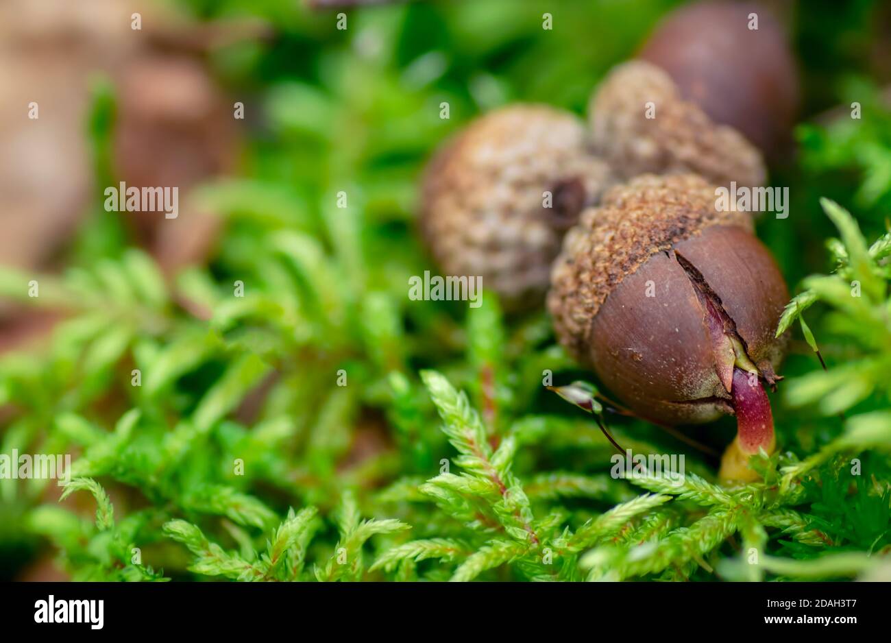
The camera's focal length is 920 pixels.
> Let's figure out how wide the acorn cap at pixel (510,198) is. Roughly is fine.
2 centimetres
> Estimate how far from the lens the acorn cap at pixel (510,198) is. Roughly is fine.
9 centimetres
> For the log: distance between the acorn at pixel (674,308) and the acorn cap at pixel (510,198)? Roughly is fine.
2 centimetres
